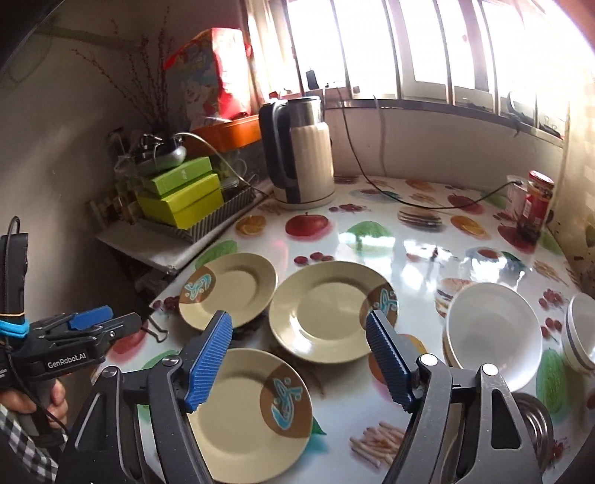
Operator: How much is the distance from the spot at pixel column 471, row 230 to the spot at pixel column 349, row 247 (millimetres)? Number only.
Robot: 255
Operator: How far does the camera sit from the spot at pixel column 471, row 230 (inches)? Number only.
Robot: 13.6
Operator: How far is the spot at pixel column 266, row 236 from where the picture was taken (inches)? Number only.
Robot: 16.9
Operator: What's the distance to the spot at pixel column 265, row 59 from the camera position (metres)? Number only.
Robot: 0.581
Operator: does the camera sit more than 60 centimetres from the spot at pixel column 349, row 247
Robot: No.
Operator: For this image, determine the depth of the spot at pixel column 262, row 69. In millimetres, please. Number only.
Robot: 589
